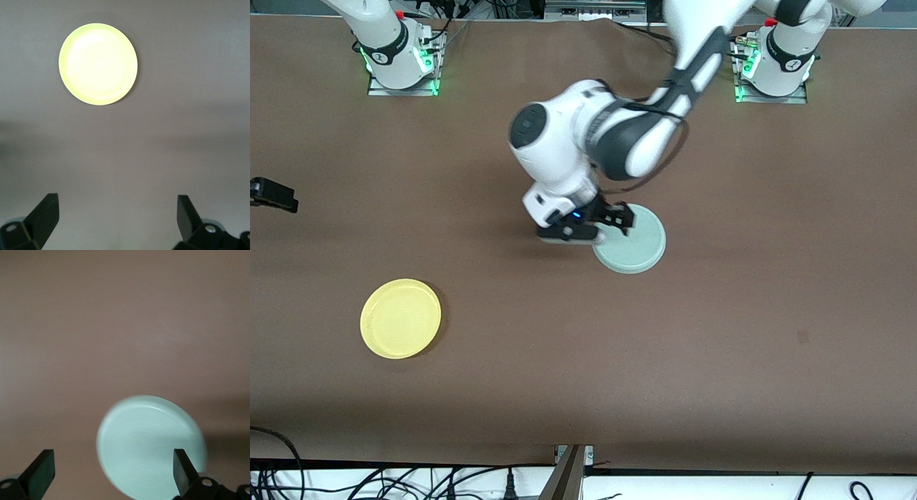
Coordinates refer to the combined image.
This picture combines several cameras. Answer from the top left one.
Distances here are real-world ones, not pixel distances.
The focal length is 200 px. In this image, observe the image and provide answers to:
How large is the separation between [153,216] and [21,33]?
60.1cm

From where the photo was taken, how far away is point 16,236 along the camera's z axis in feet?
0.334

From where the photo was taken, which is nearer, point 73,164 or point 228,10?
point 228,10

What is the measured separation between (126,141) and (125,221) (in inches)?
10.11

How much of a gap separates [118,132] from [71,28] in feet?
0.895

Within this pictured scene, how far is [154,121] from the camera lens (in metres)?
0.518

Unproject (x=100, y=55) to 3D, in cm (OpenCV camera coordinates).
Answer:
(-5.8, -16.4, 47.8)

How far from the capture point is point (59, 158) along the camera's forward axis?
0.562 m

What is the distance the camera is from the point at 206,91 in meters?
0.490

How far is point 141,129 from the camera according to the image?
0.526m

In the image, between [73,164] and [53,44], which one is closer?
[53,44]

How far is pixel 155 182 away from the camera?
0.565 m

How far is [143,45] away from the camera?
0.471m

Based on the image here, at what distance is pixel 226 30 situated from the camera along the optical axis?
17.75 inches

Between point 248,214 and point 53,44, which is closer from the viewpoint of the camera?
point 53,44

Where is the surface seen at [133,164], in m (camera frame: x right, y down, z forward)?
(0.023, 0.108, 0.554)

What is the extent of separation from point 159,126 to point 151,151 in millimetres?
71
